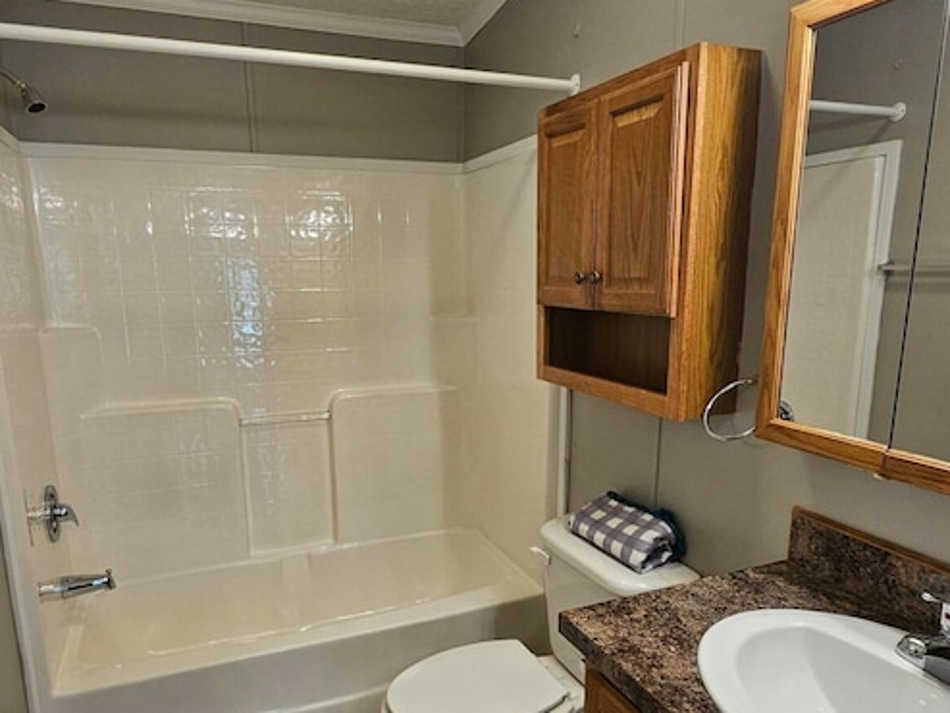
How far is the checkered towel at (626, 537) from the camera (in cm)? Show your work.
Edge pixels: (568, 516), (682, 558)
Physical size ~ 29.8 cm
Size in pixels = sqrt((682 - 568)**2 + (558 - 516)**2) = 121 px
Focal length ~ 670 px
Distance from the camera = focal length * physical size / size in pixels = 670 * 29.8 / 121 = 165.0 cm
